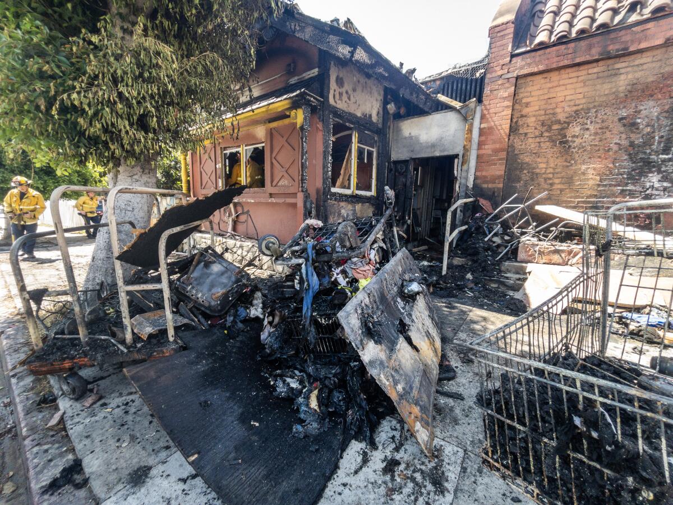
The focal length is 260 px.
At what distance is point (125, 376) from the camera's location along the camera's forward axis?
8.65 ft

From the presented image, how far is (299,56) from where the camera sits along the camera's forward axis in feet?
18.9

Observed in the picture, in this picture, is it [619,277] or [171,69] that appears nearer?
[171,69]

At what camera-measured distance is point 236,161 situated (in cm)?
782

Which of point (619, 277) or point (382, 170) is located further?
point (382, 170)

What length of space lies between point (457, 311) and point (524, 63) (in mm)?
5824

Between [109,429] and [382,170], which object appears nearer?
[109,429]

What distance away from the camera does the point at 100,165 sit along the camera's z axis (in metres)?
3.62

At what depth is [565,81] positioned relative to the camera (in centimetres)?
555

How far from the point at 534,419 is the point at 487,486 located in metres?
0.60

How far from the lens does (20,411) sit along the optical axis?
221cm

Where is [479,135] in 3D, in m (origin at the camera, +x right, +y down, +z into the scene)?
(3.54, -2.89, 6.48)

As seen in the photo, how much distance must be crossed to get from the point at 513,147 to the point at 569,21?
2.64 metres

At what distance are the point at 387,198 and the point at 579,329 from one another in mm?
5003

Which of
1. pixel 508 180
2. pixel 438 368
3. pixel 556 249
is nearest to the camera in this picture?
pixel 438 368

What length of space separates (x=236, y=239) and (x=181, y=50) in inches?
160

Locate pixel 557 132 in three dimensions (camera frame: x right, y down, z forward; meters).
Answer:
(4.78, -2.60, 5.69)

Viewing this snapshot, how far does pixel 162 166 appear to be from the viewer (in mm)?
12391

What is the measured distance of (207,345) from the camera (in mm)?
3051

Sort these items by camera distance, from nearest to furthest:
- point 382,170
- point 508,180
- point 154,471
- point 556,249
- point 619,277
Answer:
point 154,471, point 619,277, point 556,249, point 508,180, point 382,170

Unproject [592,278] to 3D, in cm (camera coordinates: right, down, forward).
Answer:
(255, 26, 261)

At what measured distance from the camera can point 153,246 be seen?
2.74 m

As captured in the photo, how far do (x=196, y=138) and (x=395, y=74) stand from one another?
439cm
